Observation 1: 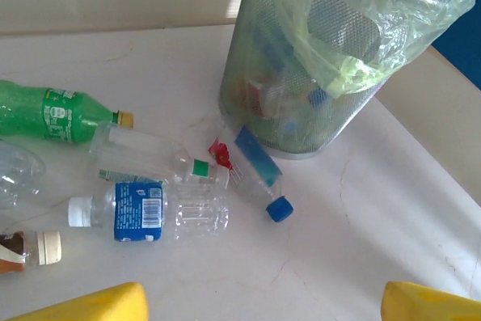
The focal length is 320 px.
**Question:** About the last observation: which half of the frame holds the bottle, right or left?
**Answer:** Left

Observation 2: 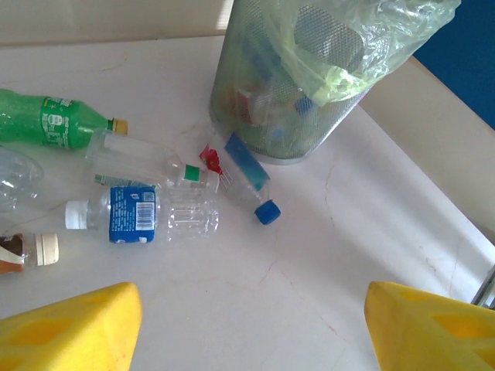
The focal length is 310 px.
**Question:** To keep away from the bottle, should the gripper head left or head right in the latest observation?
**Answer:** Right

